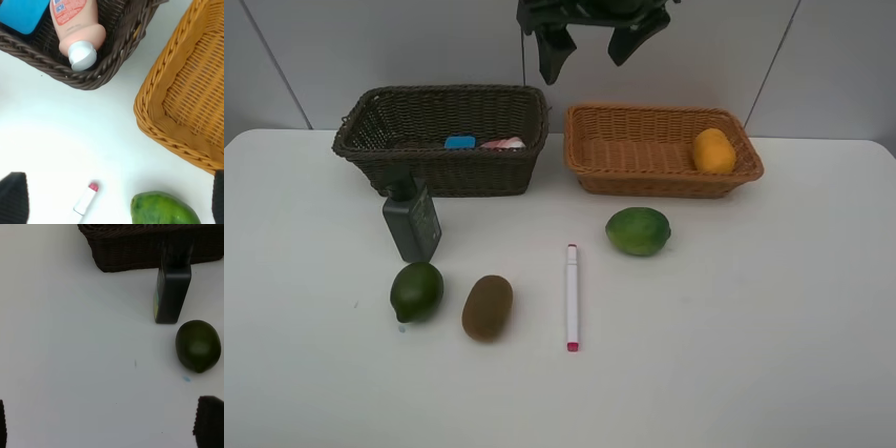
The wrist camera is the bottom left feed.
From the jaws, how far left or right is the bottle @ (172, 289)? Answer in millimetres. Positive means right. +106
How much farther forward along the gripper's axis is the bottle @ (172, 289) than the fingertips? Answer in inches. 10.8
